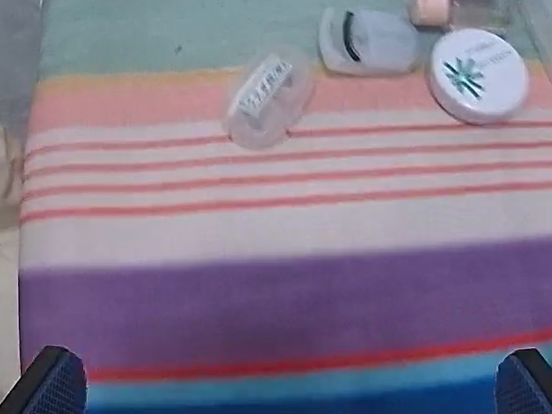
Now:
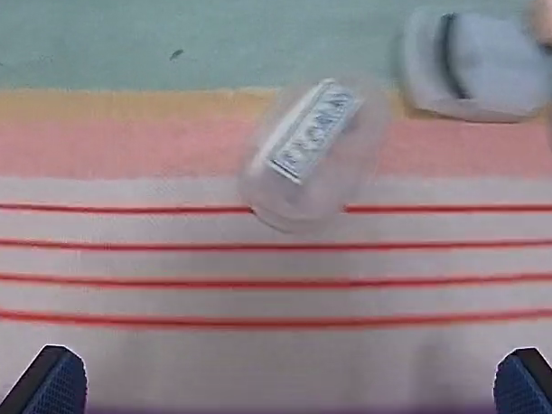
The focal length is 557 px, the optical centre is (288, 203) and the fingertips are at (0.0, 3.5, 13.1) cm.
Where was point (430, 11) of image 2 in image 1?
[336, 10]
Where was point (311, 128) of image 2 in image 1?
[263, 85]
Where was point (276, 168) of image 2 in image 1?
[243, 109]
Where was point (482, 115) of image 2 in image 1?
[374, 71]
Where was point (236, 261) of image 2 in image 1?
[221, 168]
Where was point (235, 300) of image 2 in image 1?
[222, 191]
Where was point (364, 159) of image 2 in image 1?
[299, 102]
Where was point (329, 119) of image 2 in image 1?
[273, 79]
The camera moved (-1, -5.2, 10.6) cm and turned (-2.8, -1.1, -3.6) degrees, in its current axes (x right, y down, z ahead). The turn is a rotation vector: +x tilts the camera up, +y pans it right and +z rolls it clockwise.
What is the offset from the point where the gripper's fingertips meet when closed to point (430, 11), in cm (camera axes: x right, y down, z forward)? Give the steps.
In image 1: (336, 10)
Lens distortion: large, but it mostly cancels out here
Corrected for the turn = (336, 10) rotated by (2.8, 1.1, 3.6) degrees = (361, -18)
Shift in x = 361 - 430 = -69 px
Pixels from centre = 361 - 288 = 73 px
Depth = (focal length * move right - pixels from centre * move ahead) / shift = (557 * (-1) - 73 * 10.6) / (-69) = (-557 - 773.8) / (-69) = -1330.8 / (-69) = 19.3 cm
Right of the camera ≈ 5.3 cm
Down from the camera ≈ -7.1 cm
Offset = (right, down, depth) - fingertips = (5.3, -7.1, 19.3) - (0.0, 3.5, 13.1) = (5.3, -10.6, 6.2) cm
Between the fingers? no
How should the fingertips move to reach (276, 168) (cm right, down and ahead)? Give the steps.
In image 1: (243, 109)
Lens distortion: small
Corrected for the turn = (243, 109) rotated by (2.8, 1.1, 3.6) degrees = (260, 79)
Shift in y = 79 - 168 = -89 px
Pixels from centre = 79 - 203 = -124 px
Depth = (focal length * move down - pixels from centre * move ahead) / shift = (557 * (-5.2) - (-124) * 10.6) / (-89) = (-2896.4 - (-1314.4)) / (-89) = -1582 / (-89) = 17.8 cm
Right of the camera = (x - centre x) * depth / focal length = (276 - 288) * 17.8 / 557 = -0.4 cm
Down from the camera = (y - centre y) * depth / focal length = (168 - 203) * 17.8 / 557 = -1.1 cm
Offset = (right, down, depth) - fingertips = (-0.4, -1.1, 17.8) - (0.0, 3.5, 13.1) = (-0.4, -4.6, 4.7) cm
Between the fingers? no
